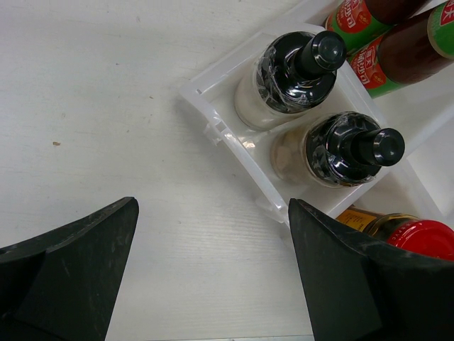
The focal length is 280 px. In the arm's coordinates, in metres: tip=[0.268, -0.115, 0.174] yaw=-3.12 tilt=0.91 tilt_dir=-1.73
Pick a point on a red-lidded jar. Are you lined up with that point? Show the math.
Red-lidded jar: pixel (424, 237)
Going straight down, the gripper lands at: (185, 189)
Gap right in the image ≈ 0.158 m
Gap up in the image ≈ -0.029 m
Image right, in the arm's axes = (cos(yaw), sin(yaw)) = (cos(-3.12), sin(-3.12)) = (-1.000, -0.022)
Image up, in the arm's axes = (-sin(yaw), cos(yaw)) = (0.022, -1.000)
Move = gap right × image right + gap up × image up = 0.158 × (-1.000, -0.022) + (-0.029) × (0.022, -1.000) = (-0.159, 0.026) m
Goal = tip + move = (0.268, -0.115) + (-0.159, 0.026) = (0.109, -0.089) m
Distance to move = √((-0.159)² + 0.026²) = 0.161 m
Lined up (within 0.02 m)? 0.161 ≥ 0.02, so no
